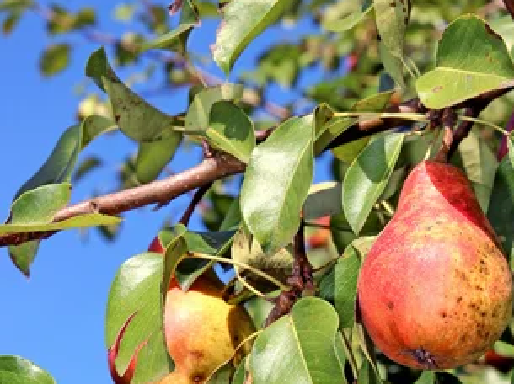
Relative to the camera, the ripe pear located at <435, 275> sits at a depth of 804mm.
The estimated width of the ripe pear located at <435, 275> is 67mm.
